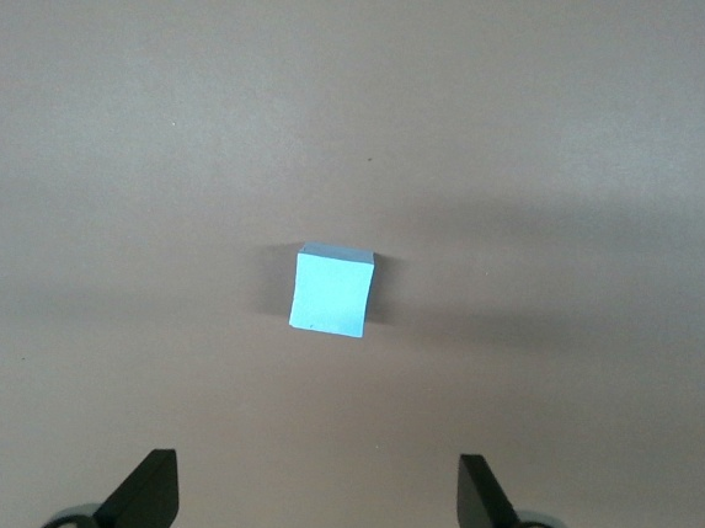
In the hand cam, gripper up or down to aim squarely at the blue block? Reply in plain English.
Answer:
Direction: up.
